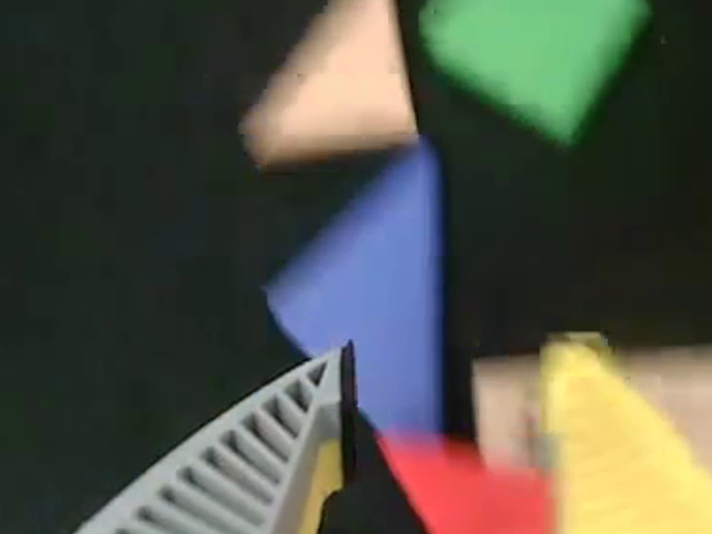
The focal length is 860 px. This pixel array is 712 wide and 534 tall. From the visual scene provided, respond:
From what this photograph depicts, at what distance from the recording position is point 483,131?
18.6 centimetres

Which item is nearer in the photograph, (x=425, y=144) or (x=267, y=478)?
(x=267, y=478)

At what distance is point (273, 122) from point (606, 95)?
0.073m

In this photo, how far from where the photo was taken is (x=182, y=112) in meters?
0.188

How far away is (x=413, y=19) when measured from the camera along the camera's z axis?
0.621 feet

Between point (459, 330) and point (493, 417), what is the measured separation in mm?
20

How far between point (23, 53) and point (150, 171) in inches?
1.51

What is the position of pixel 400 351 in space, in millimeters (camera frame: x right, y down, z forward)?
(9, 17, 173)

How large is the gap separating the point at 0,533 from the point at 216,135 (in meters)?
0.091

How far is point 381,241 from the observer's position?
0.575 ft

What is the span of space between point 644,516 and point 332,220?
0.346ft

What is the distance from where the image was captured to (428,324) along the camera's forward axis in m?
0.173

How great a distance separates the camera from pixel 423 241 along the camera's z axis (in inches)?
6.89

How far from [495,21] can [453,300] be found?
0.060m

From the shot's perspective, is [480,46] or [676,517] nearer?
[676,517]

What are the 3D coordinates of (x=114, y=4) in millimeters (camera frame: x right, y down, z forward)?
(-53, -58, 191)

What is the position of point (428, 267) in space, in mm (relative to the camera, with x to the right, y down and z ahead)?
(15, 0, 174)

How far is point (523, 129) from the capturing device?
7.32 inches

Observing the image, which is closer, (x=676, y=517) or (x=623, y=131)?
(x=676, y=517)

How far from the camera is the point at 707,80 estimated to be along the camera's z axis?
0.612 ft

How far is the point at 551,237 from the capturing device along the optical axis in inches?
7.21
